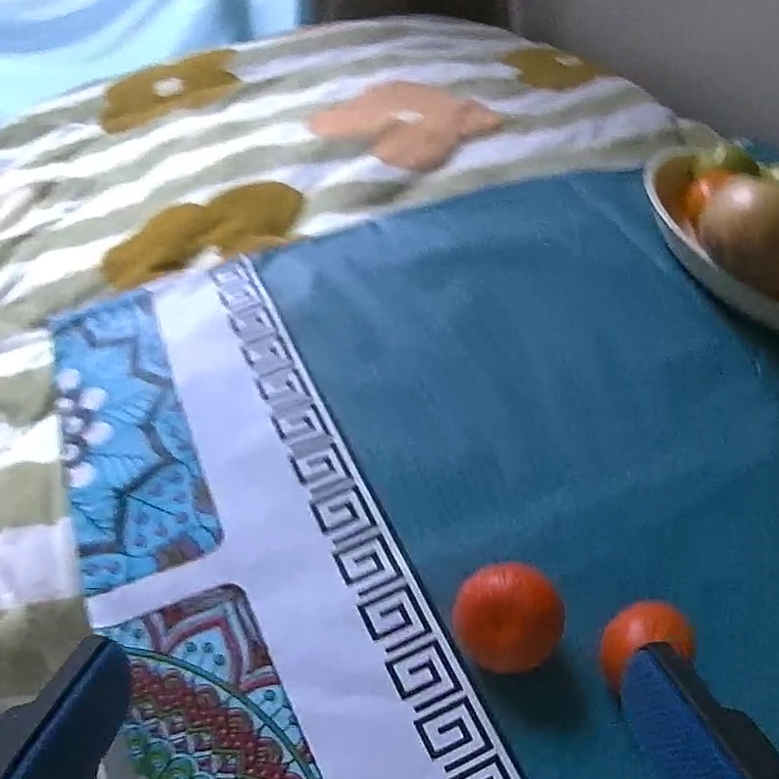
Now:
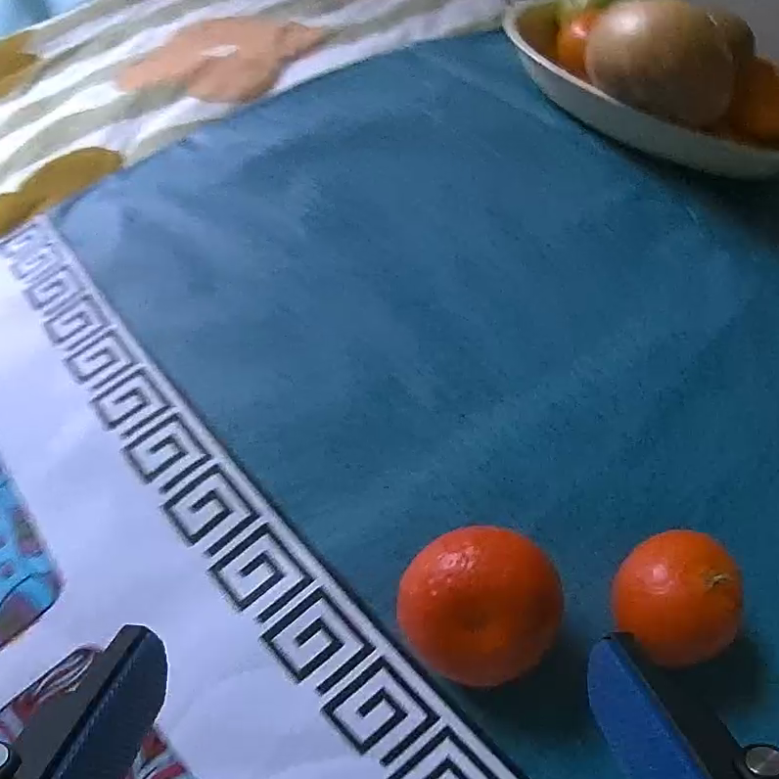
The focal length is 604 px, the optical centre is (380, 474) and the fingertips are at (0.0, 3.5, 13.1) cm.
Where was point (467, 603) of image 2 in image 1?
[498, 611]
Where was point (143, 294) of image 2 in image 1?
[322, 346]
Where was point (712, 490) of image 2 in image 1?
[703, 585]
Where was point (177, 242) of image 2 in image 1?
[353, 310]
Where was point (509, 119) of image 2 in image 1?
[630, 261]
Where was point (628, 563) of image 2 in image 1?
[619, 616]
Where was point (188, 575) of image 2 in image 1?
[317, 553]
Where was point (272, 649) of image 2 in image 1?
[363, 615]
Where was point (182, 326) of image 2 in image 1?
[348, 379]
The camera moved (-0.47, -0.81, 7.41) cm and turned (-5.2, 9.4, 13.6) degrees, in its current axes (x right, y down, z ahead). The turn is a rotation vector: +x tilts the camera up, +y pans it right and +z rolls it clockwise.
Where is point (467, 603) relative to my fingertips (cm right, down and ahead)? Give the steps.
In image 1: (498, 611)
Lens distortion: small
Without the rotation = (498, 611) rotated by (5.2, -9.4, -13.6) degrees = (419, 534)
Shift in y = 534 - 603 = -69 px
Pixels from centre = 534 - 474 = 60 px
Depth = (focal length * move down - pixels from centre * move ahead) / shift = (604 * (-0.81) - 60 * 7.41) / (-69) = (-489.24 - 444.6) / (-69) = -933.84 / (-69) = 13.5 cm
Right of the camera = (x - centre x) * depth / focal length = (467 - 380) * 13.5 / 604 = 1.9 cm
Down from the camera = (y - centre y) * depth / focal length = (603 - 474) * 13.5 / 604 = 2.9 cm
From the fingertips = (right, down, depth) - fingertips = (1.9, 2.9, 13.5) - (0.0, 3.5, 13.1) = (1.9, -0.6, 0.4) cm
If I closed now, would that point be between the fingertips? maybe
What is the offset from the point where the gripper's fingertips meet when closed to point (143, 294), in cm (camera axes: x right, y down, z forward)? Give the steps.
In image 1: (322, 346)
Lens distortion: too large to triangulate
Depth by eye ~ 21.0 cm
Right of the camera ~ -9.0 cm
Down from the camera ~ -6.8 cm
From the fingertips = (right, down, depth) - fingertips = (-9.0, -6.8, 21.0) - (0.0, 3.5, 13.1) = (-9.0, -10.3, 7.9) cm
If I closed now, would that point be between the fingertips? no
